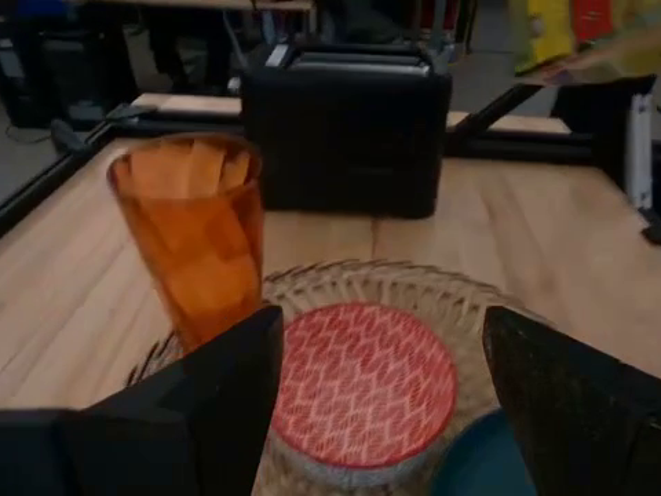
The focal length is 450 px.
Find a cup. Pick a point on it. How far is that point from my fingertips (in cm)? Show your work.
Where the fingertips would meet: at (393, 330), depth ≈ 11.0 cm
Cup: at (190, 234), depth ≈ 24.3 cm
Forward = object depth − fingertip depth = 24.3 − 11.0 = 13.3 cm
Right of the fingertips ≈ -9.8 cm
Down from the fingertips ≈ -2.9 cm
Total distance = √(forward² + right² + down²) = √(13.3² + (-9.8)² + (-2.9)²) = 16.8 cm
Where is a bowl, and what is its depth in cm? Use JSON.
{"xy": [355, 386], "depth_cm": 26.8}
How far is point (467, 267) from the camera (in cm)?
45.3
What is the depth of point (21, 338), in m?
0.35
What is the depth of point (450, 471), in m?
0.26
